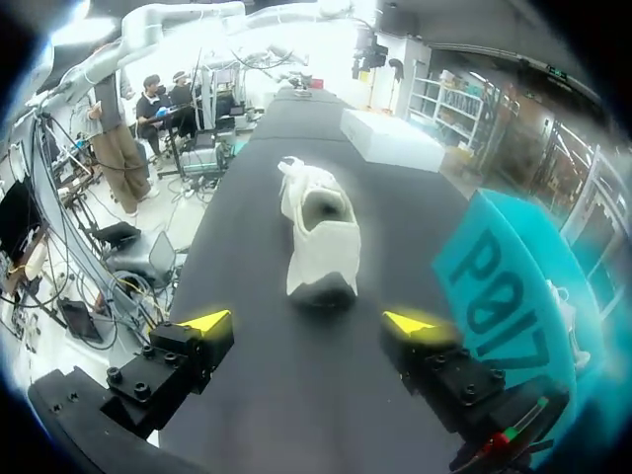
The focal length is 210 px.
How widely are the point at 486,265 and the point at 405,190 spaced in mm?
337

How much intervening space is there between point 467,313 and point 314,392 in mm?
222

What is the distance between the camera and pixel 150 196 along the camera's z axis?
65.79 inches

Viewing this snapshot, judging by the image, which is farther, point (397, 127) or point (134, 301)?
point (134, 301)

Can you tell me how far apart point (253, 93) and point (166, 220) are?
3.296 m

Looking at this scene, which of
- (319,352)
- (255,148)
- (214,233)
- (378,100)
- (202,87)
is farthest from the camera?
(378,100)

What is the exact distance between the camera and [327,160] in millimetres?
562

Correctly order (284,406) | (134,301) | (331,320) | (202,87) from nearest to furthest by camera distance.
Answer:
(284,406) → (331,320) → (134,301) → (202,87)

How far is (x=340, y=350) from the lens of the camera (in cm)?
21.5

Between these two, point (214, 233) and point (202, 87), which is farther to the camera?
point (202, 87)

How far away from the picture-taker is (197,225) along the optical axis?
1.430m

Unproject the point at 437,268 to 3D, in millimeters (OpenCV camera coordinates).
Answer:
(211, 47, 292)

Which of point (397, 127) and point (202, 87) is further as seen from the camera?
point (202, 87)

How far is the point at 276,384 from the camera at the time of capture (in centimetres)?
18.1

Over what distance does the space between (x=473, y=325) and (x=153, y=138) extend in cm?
307.2

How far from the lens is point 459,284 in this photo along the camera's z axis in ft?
0.771

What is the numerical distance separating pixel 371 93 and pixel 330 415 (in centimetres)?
524.6

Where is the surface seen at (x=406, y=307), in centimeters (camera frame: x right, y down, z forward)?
(13.5, 9.5, 25.6)

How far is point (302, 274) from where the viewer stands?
229 mm

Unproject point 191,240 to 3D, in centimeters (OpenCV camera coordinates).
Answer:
(-83.6, 0.7, 131.1)

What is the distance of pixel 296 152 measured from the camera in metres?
0.594

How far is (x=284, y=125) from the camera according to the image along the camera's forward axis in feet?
2.703

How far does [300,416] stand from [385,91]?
541.3 cm
